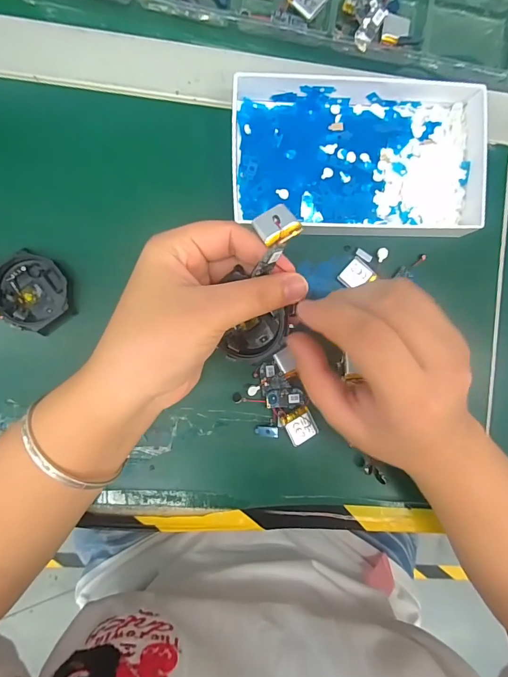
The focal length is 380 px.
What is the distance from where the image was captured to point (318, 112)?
27.7cm

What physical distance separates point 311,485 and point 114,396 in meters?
0.164

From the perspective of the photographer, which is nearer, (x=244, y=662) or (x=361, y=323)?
(x=361, y=323)

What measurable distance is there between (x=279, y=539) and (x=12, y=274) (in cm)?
31.8

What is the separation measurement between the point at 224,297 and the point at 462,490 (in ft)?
0.604

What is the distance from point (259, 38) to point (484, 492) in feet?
1.124

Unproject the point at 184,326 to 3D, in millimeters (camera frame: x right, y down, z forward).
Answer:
(-33, -5, 179)

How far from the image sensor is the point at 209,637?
0.780 ft

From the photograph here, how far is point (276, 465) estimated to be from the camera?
271 millimetres

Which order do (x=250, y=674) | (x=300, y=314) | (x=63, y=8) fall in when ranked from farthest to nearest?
(x=63, y=8) → (x=250, y=674) → (x=300, y=314)

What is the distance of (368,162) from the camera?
0.909 ft

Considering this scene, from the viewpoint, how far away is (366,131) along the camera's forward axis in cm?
27.7

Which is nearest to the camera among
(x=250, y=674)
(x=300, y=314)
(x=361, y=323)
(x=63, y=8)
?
(x=361, y=323)

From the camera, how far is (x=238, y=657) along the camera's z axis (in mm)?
227

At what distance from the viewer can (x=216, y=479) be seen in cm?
27.2

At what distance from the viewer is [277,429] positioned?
0.268 m

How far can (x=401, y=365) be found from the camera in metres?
0.159

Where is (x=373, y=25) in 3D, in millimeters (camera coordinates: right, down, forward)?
(87, -226, 278)

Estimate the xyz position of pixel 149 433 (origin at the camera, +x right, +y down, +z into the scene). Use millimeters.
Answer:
(-75, 68, 267)

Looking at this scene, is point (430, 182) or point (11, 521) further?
point (430, 182)

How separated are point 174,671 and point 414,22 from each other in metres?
0.460

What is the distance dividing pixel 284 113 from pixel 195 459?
0.257 m

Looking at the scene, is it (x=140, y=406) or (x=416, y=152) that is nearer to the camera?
(x=140, y=406)
